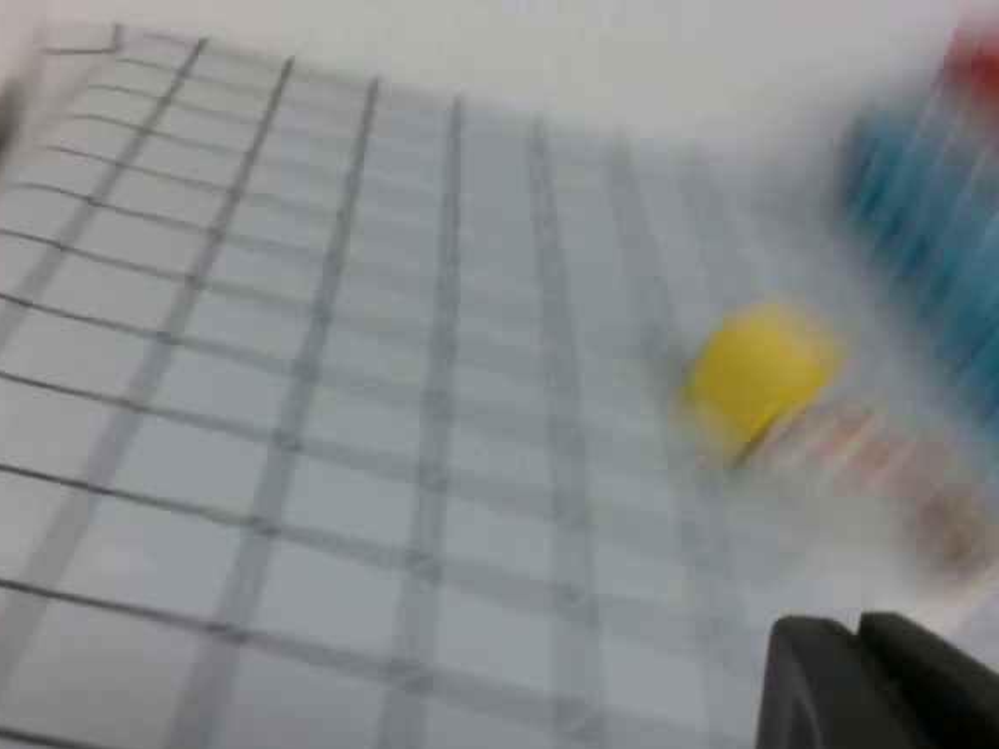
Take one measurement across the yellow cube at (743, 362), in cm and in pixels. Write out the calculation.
Real span ≈ 4.5 cm
Opposite edges: (714, 333), (796, 415)
Span in the image = sqrt((796 - 714)^2 + (415 - 333)^2) = 116 px
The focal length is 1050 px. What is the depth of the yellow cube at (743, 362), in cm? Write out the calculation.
Depth = focal length * real span / span in the image = 1050 * 4.5 / 116 = 40.7 cm
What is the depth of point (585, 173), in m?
0.577
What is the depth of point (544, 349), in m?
0.415
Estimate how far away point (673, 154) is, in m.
0.637
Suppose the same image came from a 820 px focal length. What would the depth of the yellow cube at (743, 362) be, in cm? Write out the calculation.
Depth = focal length * real span / span in the image = 820 * 4.5 / 116 = 31.8 cm
